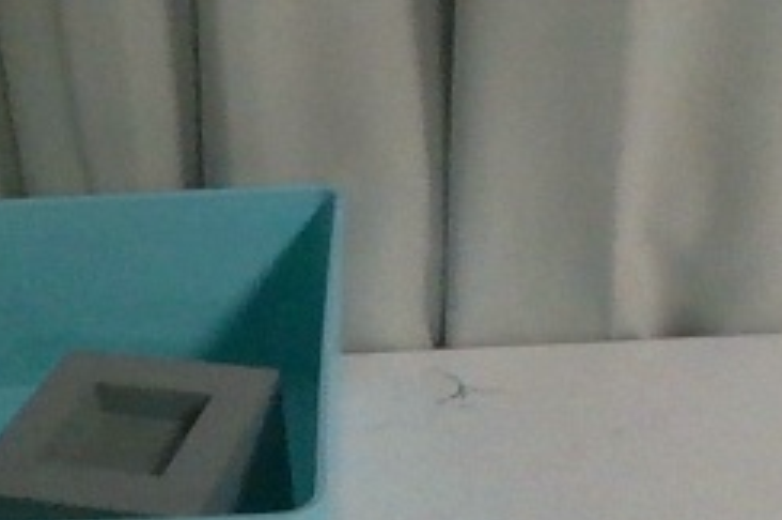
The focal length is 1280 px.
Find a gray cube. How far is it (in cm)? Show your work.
Pixel: (120, 434)
Edges: (1, 438), (261, 438)
Size in pixels = 261 − 1 = 260 px
Real size ≈ 9.4 cm
Distance = focal length × real size ÷ size in pixels = 1280 × 9.4 ÷ 260 = 46.3 cm
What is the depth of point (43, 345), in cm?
61.9
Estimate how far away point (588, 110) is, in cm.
56.9
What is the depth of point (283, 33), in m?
0.554
